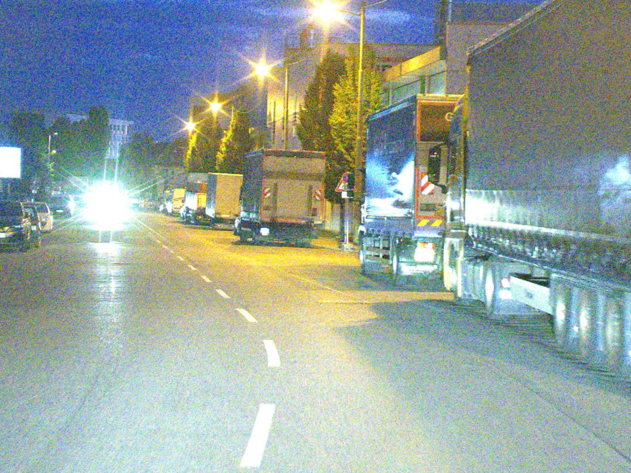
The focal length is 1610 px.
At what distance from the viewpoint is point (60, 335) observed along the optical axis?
733 inches

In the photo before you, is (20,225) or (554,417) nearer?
(554,417)

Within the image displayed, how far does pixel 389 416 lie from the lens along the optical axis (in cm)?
1200

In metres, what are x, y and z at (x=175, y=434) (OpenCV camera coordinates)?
(-0.95, 1.34, 10.95)

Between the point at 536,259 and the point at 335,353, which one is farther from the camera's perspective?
the point at 536,259

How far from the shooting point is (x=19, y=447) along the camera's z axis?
1045 cm

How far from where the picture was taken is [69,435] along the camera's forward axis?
11.0 meters

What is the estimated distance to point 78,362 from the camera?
51.3 feet

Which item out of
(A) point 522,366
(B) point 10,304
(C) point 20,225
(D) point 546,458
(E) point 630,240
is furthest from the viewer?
(C) point 20,225

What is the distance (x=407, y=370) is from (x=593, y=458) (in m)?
5.36

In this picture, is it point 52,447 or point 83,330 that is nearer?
point 52,447

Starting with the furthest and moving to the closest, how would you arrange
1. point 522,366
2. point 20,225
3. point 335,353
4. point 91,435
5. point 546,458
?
point 20,225 → point 335,353 → point 522,366 → point 91,435 → point 546,458

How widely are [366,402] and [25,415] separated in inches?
106

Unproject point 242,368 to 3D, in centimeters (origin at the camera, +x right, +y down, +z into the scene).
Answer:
(-69, 124, 1528)

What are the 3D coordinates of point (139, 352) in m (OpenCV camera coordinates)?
(-1.84, 1.20, 16.78)

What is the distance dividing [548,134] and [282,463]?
10.3 meters

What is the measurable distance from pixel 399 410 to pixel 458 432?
1.34 metres

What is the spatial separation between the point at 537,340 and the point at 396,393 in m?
5.91

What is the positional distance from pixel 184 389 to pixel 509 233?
9.52m

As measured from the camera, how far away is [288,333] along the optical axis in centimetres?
1925

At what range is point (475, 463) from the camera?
32.4ft

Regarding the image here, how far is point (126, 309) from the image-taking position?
23344 mm

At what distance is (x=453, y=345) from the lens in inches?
710
